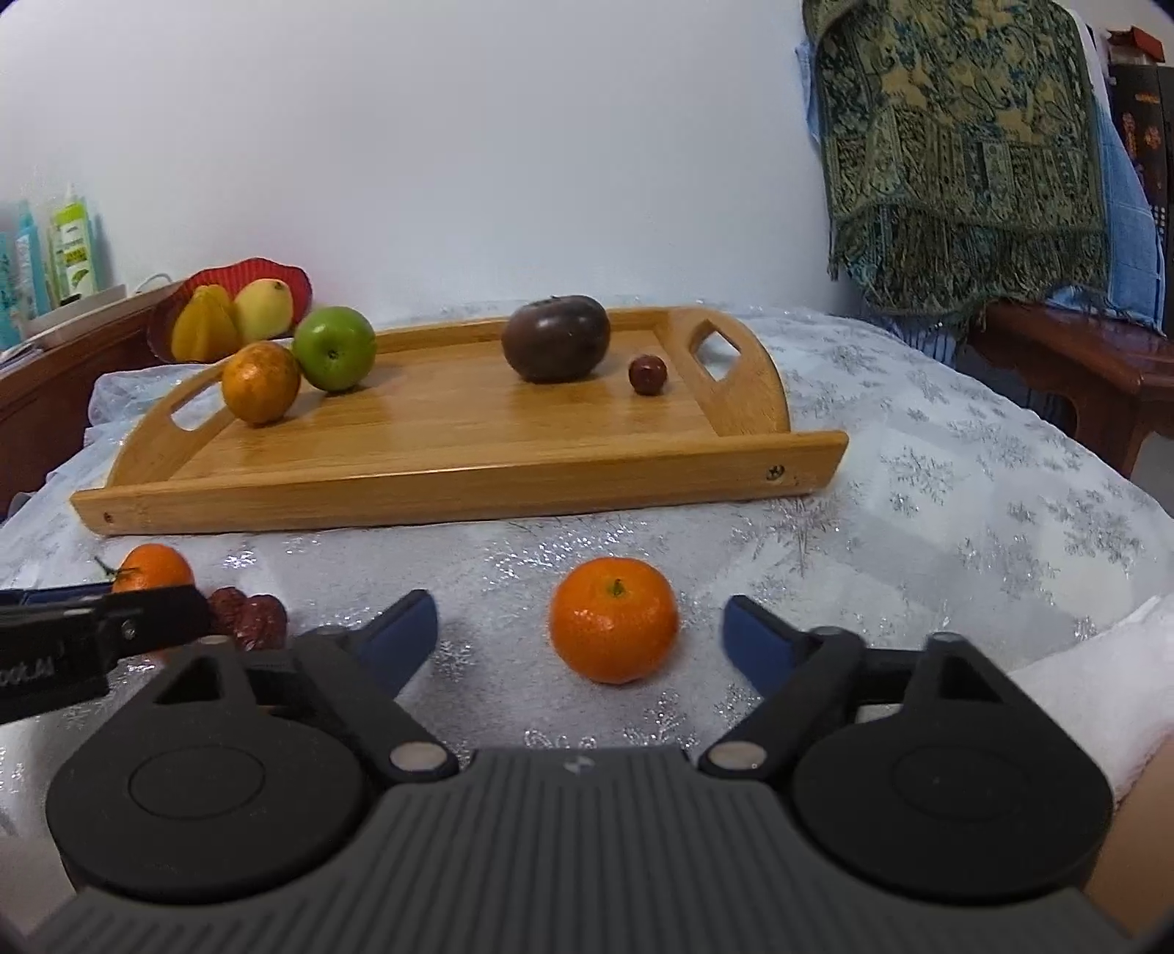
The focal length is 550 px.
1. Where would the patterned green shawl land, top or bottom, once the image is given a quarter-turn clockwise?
bottom
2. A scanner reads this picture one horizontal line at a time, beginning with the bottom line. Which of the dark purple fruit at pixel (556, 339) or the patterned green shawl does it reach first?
the dark purple fruit
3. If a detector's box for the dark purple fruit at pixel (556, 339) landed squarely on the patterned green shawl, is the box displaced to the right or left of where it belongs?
right
